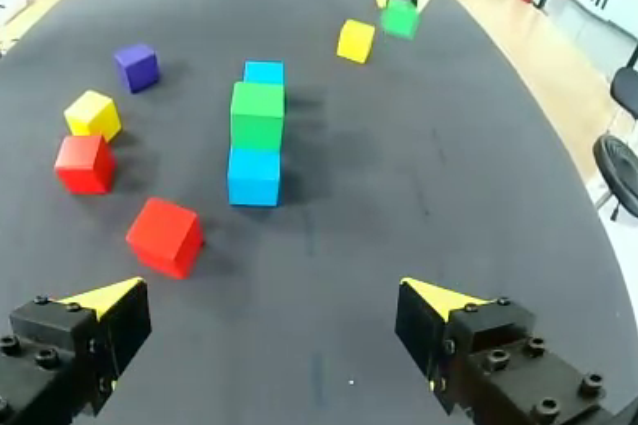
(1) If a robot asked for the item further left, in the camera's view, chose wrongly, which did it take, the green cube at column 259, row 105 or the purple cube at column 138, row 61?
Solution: The green cube.
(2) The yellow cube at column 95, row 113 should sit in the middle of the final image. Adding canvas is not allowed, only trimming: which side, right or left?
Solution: Right.
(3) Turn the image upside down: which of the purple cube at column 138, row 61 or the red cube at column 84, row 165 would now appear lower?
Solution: The purple cube.
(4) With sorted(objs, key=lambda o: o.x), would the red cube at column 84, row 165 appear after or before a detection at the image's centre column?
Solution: Before.
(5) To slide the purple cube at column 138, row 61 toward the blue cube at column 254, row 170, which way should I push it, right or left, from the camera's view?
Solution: Right.
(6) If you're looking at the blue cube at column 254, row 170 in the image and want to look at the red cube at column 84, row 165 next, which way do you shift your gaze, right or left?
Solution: Left.
